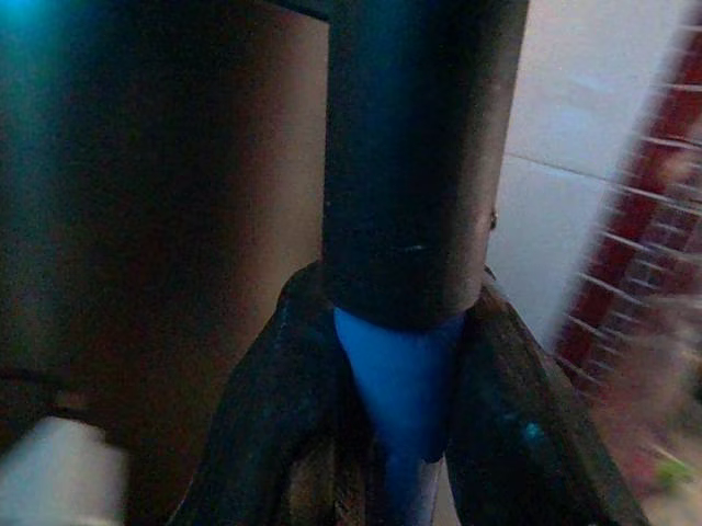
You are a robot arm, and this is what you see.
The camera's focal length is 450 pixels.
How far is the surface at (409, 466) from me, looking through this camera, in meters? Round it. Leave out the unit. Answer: 0.07
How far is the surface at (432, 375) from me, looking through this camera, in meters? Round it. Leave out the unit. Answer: 0.06
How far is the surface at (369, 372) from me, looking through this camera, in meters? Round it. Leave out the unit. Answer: 0.06
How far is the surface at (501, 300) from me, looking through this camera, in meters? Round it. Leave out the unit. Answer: 0.07
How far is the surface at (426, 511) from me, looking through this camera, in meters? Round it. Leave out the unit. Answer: 0.08
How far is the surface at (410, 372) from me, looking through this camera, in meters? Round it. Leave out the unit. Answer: 0.06
